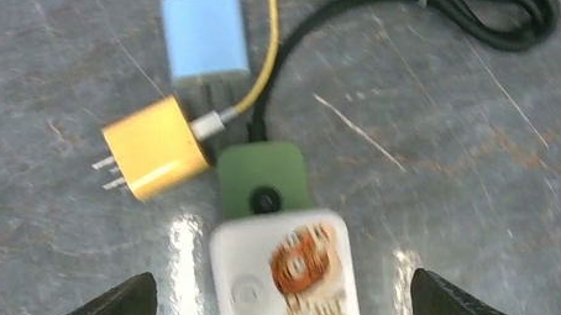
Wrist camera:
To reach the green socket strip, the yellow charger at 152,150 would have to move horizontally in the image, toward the right.
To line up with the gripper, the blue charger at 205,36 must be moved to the right in this image.
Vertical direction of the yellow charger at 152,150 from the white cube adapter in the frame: up
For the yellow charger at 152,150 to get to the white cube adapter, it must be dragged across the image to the right.
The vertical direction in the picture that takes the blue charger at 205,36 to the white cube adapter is down.
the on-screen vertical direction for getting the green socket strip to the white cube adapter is down
